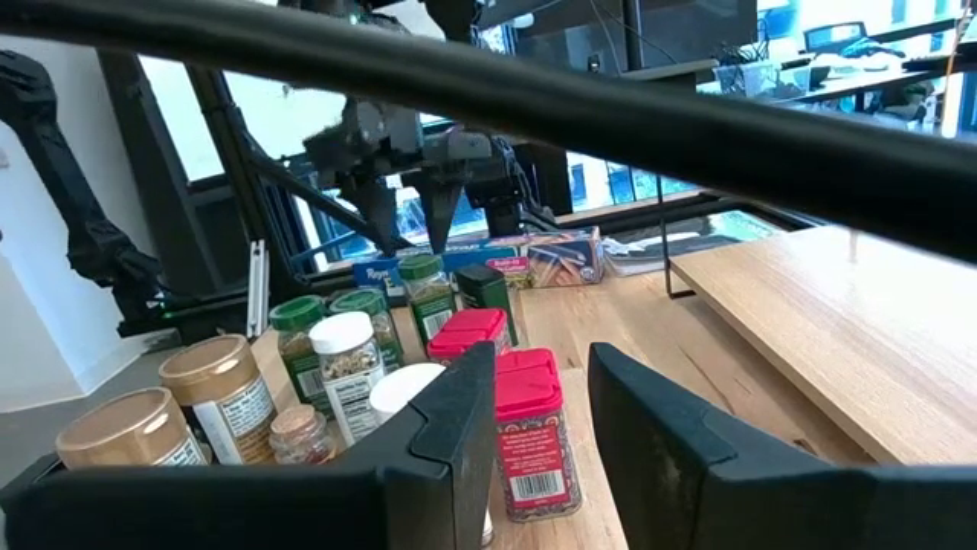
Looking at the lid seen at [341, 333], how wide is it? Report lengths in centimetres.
4.2 cm.

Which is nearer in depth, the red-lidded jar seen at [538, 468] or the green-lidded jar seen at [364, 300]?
The red-lidded jar.

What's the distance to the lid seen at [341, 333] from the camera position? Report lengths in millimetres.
346 mm.

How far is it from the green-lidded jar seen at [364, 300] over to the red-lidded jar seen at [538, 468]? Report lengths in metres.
0.251 m.

